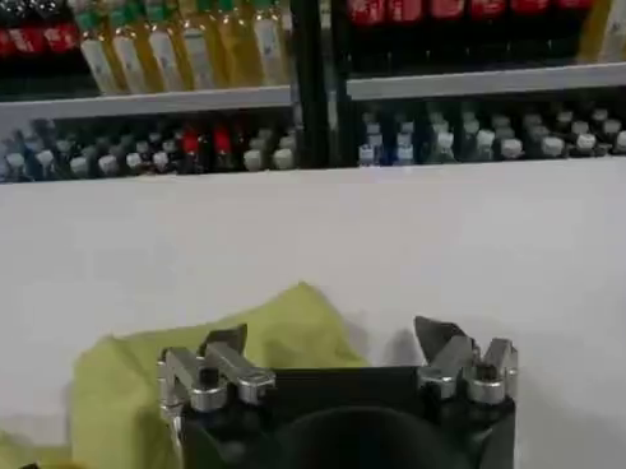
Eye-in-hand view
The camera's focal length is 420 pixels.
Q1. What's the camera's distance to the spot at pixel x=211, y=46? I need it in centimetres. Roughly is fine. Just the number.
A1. 84

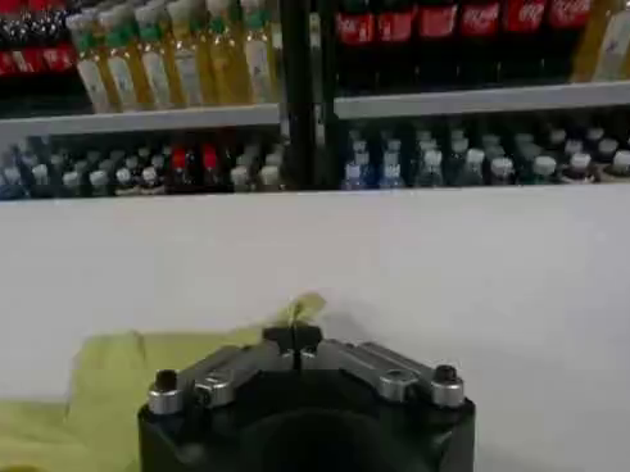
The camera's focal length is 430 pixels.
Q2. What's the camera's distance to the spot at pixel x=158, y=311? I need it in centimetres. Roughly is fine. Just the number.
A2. 28

